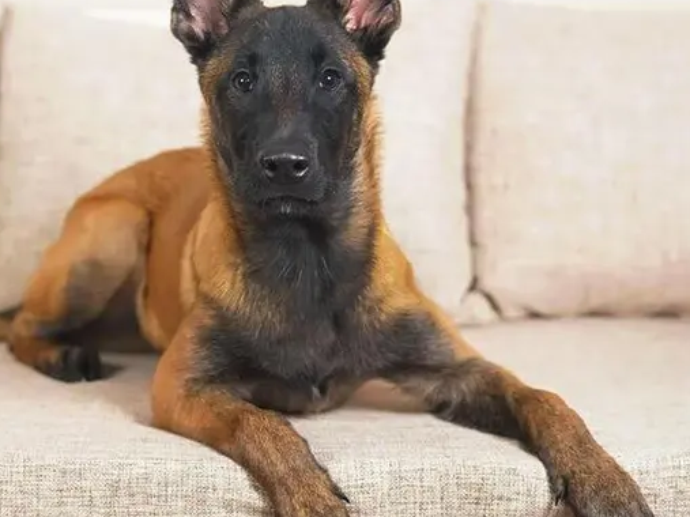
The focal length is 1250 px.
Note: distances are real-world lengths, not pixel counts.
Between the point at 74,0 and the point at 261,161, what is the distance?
156 cm

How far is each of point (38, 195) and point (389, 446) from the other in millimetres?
1272

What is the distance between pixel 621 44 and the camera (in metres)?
2.95

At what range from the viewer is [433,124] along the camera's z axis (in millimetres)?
2854

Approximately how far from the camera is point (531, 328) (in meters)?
2.81

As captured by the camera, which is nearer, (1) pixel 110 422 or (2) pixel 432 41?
(1) pixel 110 422

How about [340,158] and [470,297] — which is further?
[470,297]

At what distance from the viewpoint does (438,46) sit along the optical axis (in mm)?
2910

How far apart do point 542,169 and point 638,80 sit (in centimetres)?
31

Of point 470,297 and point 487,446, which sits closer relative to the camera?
point 487,446

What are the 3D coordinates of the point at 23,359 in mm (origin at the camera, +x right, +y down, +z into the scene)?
(-661, 209, 2534)

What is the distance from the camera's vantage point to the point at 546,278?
284 centimetres

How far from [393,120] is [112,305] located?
754 millimetres

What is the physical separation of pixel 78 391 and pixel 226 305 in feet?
1.19

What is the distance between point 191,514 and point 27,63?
4.82ft

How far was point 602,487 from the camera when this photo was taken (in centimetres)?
176

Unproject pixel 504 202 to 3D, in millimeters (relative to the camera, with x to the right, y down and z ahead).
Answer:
(359, -128, 2875)

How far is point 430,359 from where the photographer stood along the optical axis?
2192mm

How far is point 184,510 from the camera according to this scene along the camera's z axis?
1751 mm

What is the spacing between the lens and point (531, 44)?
2.95m

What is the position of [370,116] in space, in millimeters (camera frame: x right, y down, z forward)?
(46, -256, 2255)
